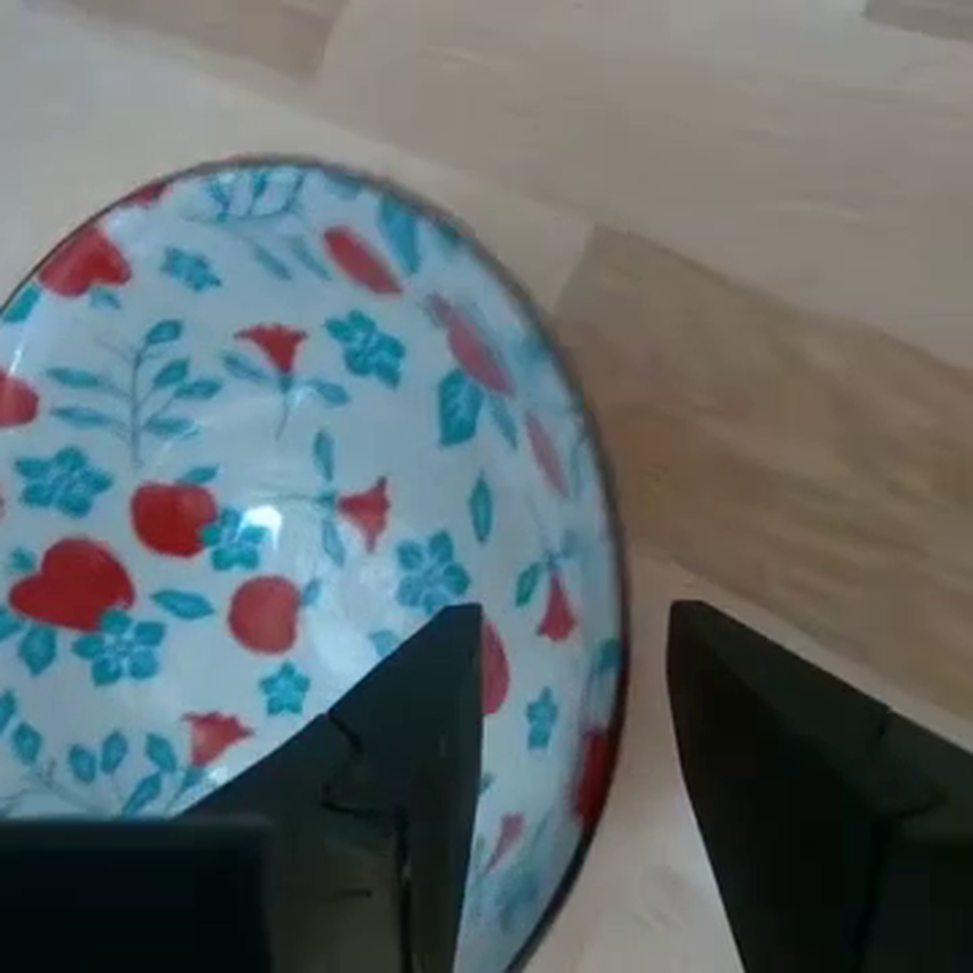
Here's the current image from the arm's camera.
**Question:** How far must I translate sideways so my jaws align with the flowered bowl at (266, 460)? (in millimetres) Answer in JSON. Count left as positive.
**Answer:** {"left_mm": 53}

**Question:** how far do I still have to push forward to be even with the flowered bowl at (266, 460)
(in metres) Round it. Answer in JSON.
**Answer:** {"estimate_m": 0.05}

